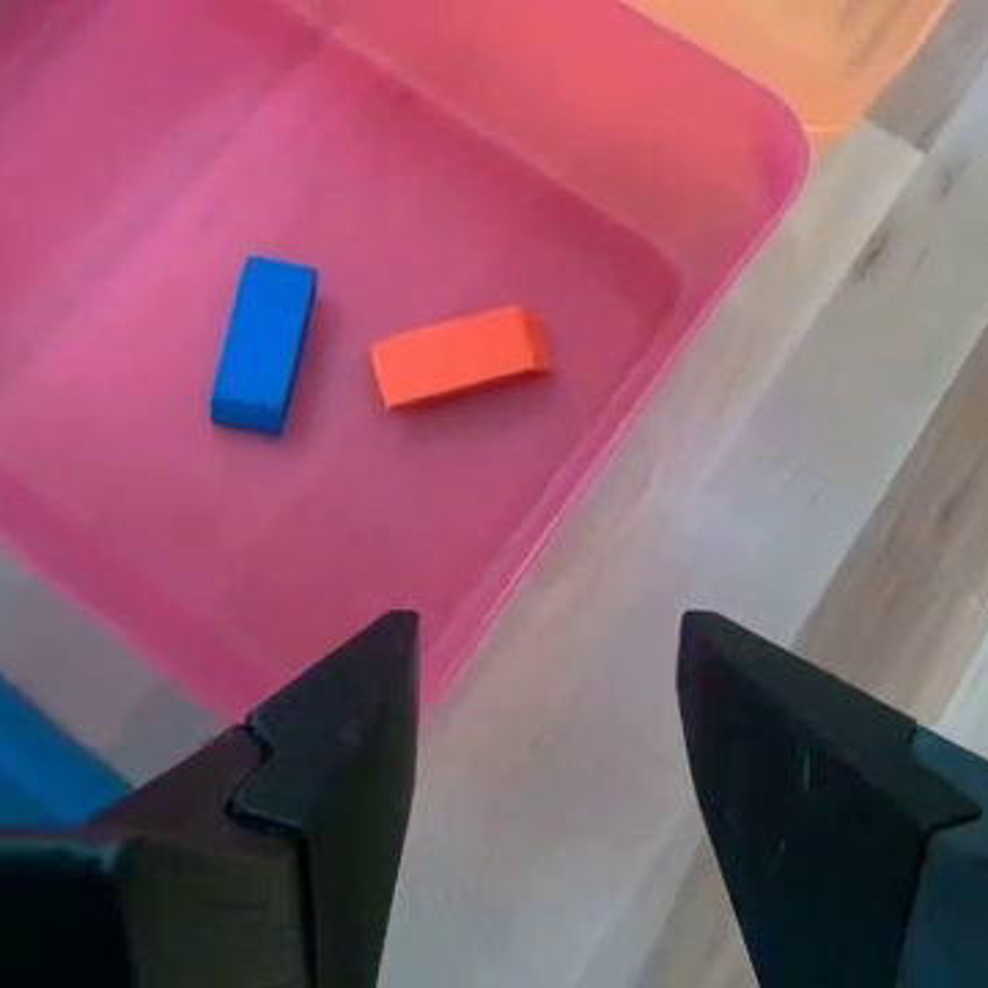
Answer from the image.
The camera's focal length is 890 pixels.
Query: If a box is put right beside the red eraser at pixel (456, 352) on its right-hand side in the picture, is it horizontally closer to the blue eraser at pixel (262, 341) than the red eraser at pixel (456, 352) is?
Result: no
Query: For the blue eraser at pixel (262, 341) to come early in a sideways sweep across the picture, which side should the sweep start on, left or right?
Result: left
